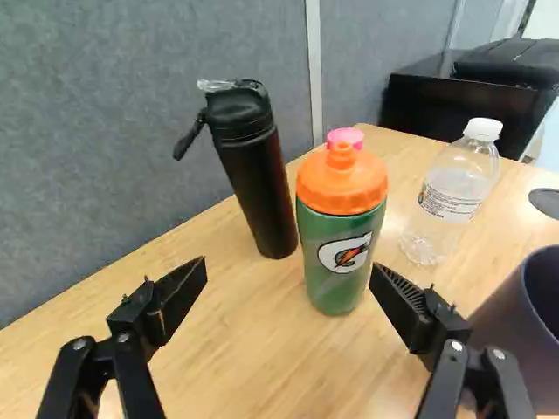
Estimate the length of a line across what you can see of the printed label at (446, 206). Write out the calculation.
Physical span ~ 3.0 cm
Opposite edges: (443, 219), (450, 195)
Apparent span = sqrt((450 - 443)**2 + (219 - 195)**2) = 25 px
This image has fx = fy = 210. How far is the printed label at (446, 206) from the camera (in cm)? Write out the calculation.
Distance = focal length * physical span / apparent span = 210 * 3.0 / 25 = 25.2 cm
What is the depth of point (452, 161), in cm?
22.0
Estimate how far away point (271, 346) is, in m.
0.262
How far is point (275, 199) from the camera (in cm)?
27.0
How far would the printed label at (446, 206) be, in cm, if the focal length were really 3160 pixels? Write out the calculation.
Distance = focal length * physical span / apparent span = 3160 * 3.0 / 25 = 379.2 cm
